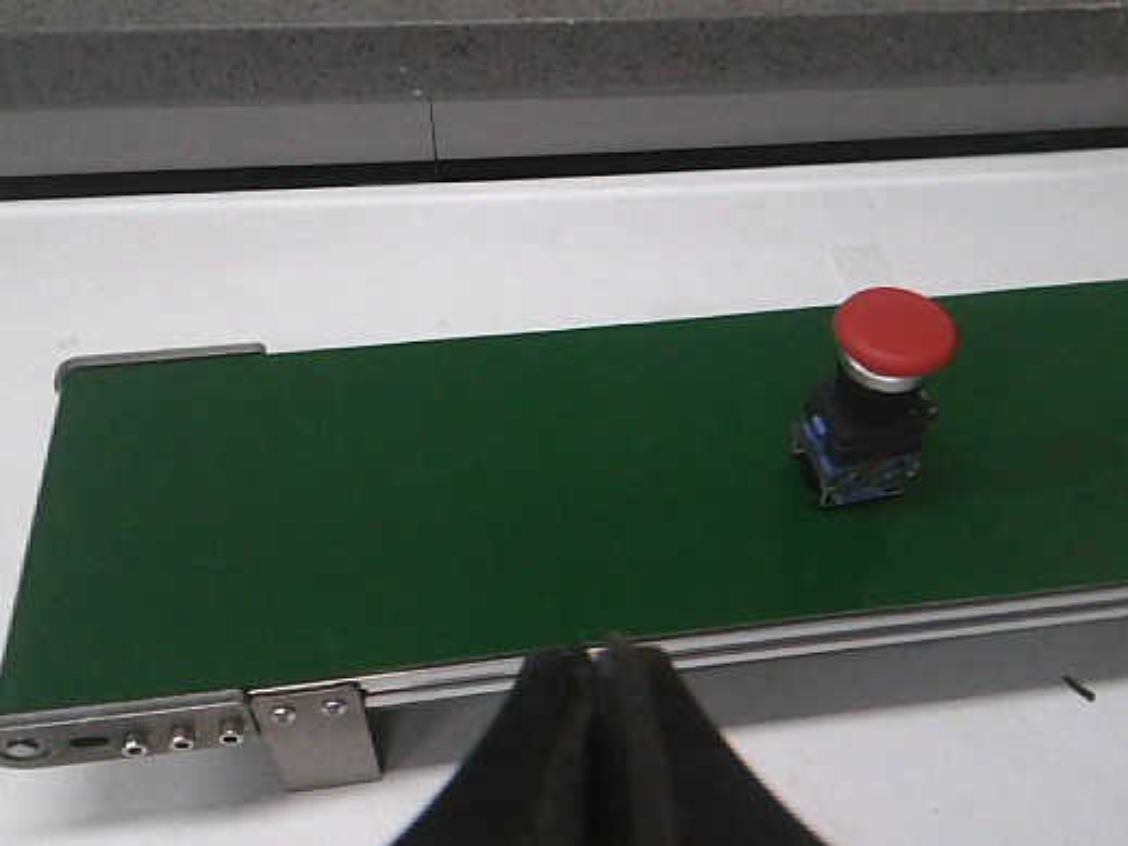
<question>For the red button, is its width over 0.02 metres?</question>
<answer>yes</answer>
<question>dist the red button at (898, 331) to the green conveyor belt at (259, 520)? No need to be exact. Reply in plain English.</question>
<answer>Close to 0.22 metres.</answer>
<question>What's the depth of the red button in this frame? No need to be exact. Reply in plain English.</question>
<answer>It's roughly 0.33 metres from the lens.</answer>
